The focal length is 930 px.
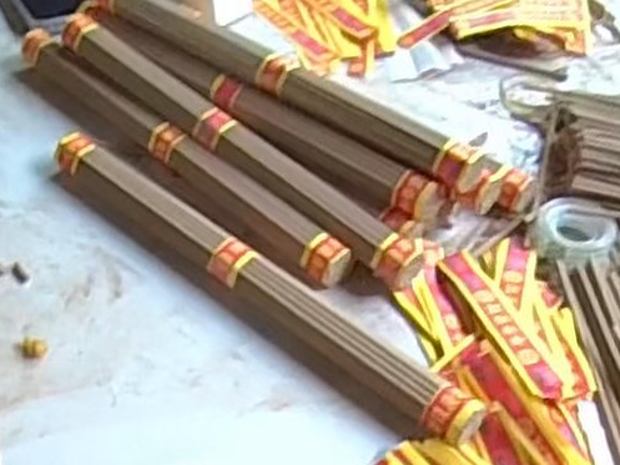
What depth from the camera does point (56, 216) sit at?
1.913 feet

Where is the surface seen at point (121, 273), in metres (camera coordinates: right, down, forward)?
(-0.113, 0.025, 0.549)

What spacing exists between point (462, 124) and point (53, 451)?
0.376 meters

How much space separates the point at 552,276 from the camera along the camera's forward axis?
0.567 m

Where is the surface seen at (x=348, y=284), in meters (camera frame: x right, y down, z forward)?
(0.022, 0.031, 0.555)

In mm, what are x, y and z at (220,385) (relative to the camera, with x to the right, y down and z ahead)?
(-48, 82, 496)

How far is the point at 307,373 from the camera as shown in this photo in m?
0.505

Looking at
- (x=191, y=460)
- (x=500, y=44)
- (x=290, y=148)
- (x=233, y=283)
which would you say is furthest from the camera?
(x=500, y=44)

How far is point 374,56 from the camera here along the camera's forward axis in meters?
0.732

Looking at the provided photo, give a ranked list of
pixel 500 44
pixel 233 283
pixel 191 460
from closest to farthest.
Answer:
pixel 191 460 < pixel 233 283 < pixel 500 44

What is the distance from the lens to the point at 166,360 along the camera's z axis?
50.5 centimetres

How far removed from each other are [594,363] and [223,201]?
0.237 m

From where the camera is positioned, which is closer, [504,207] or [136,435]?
[136,435]

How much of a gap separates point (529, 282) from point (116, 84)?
0.307 meters

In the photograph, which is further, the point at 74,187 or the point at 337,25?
the point at 337,25

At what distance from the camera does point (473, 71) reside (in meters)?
0.723

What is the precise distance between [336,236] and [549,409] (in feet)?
0.507

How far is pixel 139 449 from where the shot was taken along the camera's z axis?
46.5 centimetres

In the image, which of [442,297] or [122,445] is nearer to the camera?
[122,445]

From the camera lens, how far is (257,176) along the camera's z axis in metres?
0.589

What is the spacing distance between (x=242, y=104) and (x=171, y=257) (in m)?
0.121

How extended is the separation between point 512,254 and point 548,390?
110 mm

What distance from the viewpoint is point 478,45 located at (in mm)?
747
